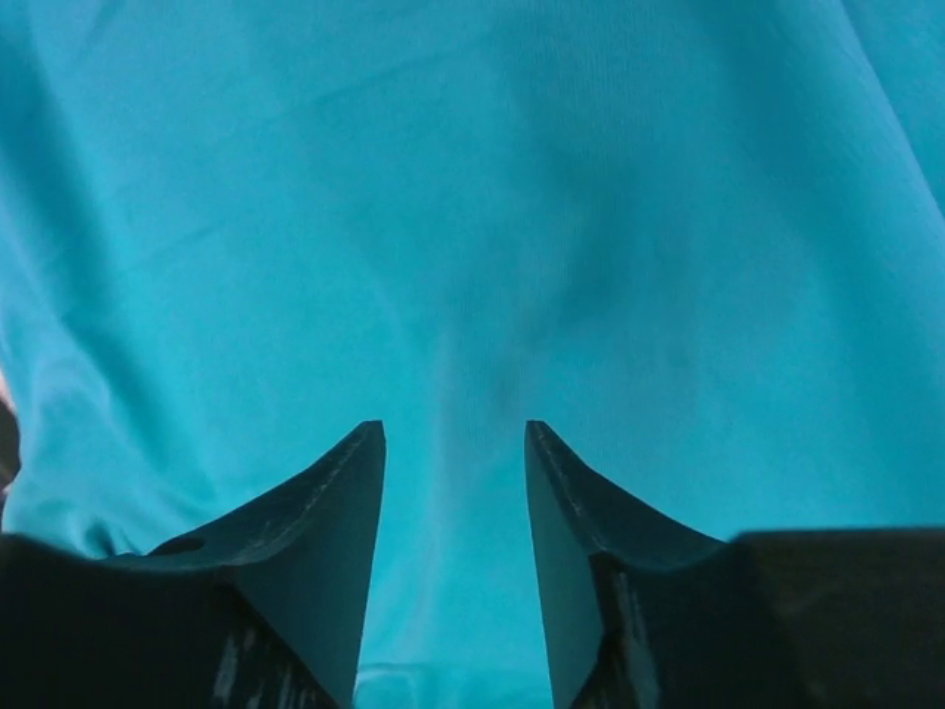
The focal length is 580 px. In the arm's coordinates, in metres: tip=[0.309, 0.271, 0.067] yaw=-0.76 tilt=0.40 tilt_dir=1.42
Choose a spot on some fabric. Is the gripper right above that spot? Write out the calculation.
Fabric: at (641, 225)
Going straight down, the gripper lands at: (492, 340)
Offset right in the picture ≈ 0.042 m
Offset up in the picture ≈ 0.043 m
Picture right, in the arm's axes = (cos(yaw), sin(yaw)) = (cos(-0.76), sin(-0.76)) = (0.725, -0.689)
Picture up, in the arm's axes = (-sin(yaw), cos(yaw)) = (0.689, 0.725)
Move = offset right × picture right + offset up × picture up = 0.042 × (0.725, -0.689) + 0.043 × (0.689, 0.725) = (0.060, 0.002) m
New position = tip + move = (0.309, 0.271) + (0.060, 0.002) = (0.369, 0.273) m
Distance to move = √(0.060² + 0.002²) = 0.060 m
Lined up (within 0.02 m)? 0.060 ≥ 0.02, so no
